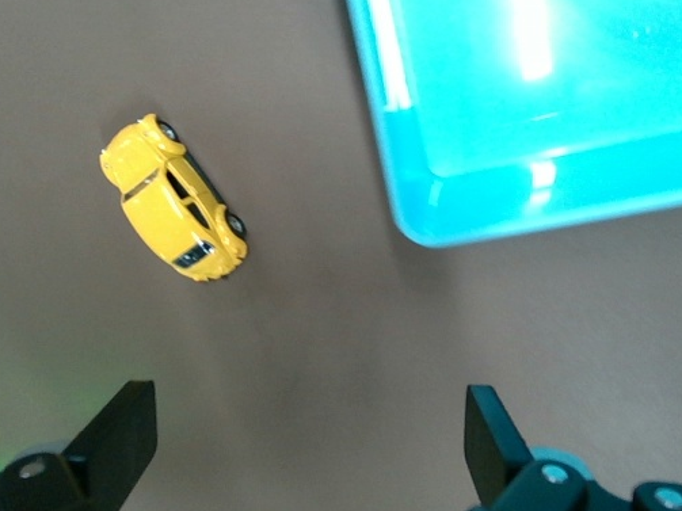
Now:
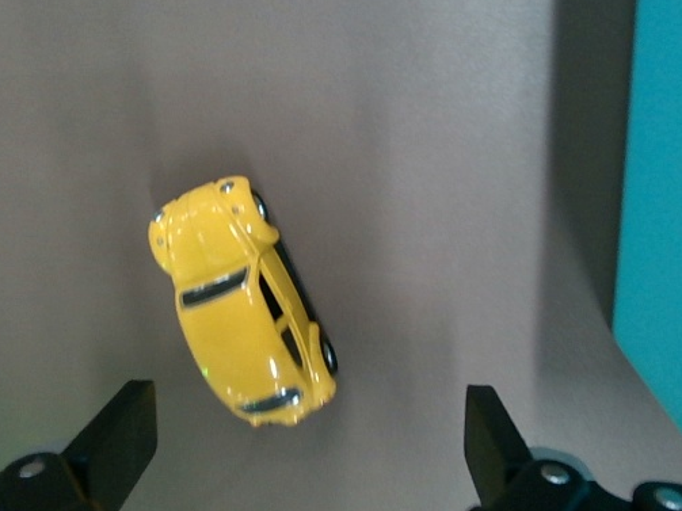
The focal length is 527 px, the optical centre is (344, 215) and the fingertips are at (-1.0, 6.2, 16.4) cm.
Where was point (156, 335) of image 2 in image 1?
[117, 228]
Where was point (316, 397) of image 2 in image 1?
[229, 251]
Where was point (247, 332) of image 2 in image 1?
[163, 208]
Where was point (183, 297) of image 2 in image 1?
[125, 196]
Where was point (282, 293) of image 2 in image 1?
[188, 183]
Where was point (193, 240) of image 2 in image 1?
[125, 159]
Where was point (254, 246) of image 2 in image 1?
[162, 154]
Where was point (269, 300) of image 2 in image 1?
[176, 186]
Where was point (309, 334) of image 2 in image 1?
[216, 209]
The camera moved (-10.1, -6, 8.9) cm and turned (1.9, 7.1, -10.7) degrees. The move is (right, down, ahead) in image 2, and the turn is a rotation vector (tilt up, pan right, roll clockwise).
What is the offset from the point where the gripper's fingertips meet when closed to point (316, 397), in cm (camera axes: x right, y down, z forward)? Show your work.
In image 1: (229, 251)
Lens distortion: small
Without the rotation = (229, 251) rotated by (-1.9, -7.1, 10.7) degrees = (152, 241)
Parallax in x = 152 - 316 = -164 px
Pixels from centre = 152 - 344 = -192 px
Depth = (focal length * move right - pixels from centre * move ahead) / parallax = (527 * (-10.1) - (-192) * 8.9) / (-164) = (-5322.7 - (-1708.8)) / (-164) = -3613.9 / (-164) = 22.0 cm
Right of the camera = (x - centre x) * depth / focal length = (316 - 344) * 22.0 / 527 = -1.2 cm
Down from the camera = (y - centre y) * depth / focal length = (397 - 215) * 22.0 / 527 = 7.6 cm
From the fingertips = (right, down, depth) - fingertips = (-1.2, 7.6, 22.0) - (-1.0, 6.2, 16.4) = (-0.2, 1.4, 5.6) cm
Is that point where the fingertips would close? no
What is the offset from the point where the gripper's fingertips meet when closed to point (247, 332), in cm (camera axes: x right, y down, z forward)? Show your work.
In image 1: (163, 208)
Lens distortion: small
Without the rotation = (163, 208) rotated by (-1.9, -7.1, 10.7) degrees = (90, 184)
Parallax in x = 90 - 247 = -157 px
Pixels from centre = 90 - 344 = -254 px
Depth = (focal length * move right - pixels from centre * move ahead) / parallax = (527 * (-10.1) - (-254) * 8.9) / (-157) = (-5322.7 - (-2260.6)) / (-157) = -3062.1 / (-157) = 19.5 cm
Right of the camera = (x - centre x) * depth / focal length = (247 - 344) * 19.5 / 527 = -3.6 cm
Down from the camera = (y - centre y) * depth / focal length = (332 - 215) * 19.5 / 527 = 4.3 cm
From the fingertips = (right, down, depth) - fingertips = (-3.6, 4.3, 19.5) - (-1.0, 6.2, 16.4) = (-2.6, -1.9, 3.1) cm
Is that point where the fingertips would close? no
